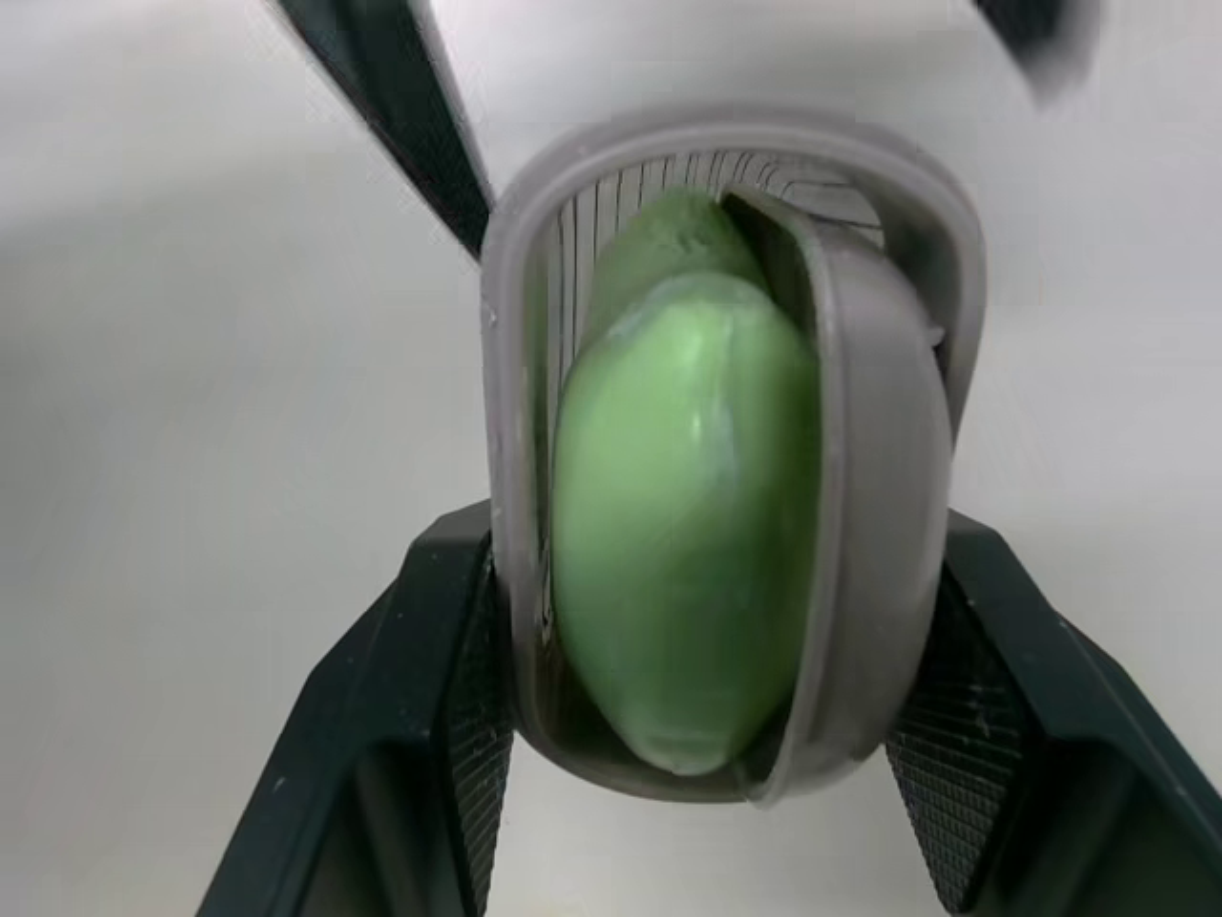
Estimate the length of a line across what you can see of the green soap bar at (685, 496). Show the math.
Physical span: about 4.4 cm
Edges: (677, 772), (692, 276)
Apparent span = sqrt((692 - 677)^2 + (772 - 276)^2) = 496 px
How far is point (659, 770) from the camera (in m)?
0.071
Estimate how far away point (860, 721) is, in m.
0.063
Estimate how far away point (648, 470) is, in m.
0.059
